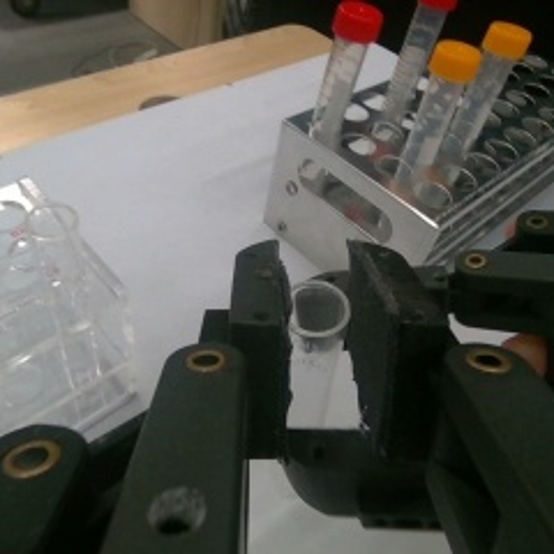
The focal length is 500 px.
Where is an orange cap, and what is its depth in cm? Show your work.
Location: (455, 63)
Edges: (435, 52), (476, 69)
Size in the image = √((476 - 435)² + (69 - 52)²) = 44 px
Physical size ≈ 1.9 cm
Depth = focal length × physical size / size in the image = 500 × 1.9 / 44 = 21.6 cm
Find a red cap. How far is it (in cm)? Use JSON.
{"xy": [356, 26], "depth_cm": 22.3}
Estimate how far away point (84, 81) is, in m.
0.441
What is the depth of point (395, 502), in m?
0.106
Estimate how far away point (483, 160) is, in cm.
26.6
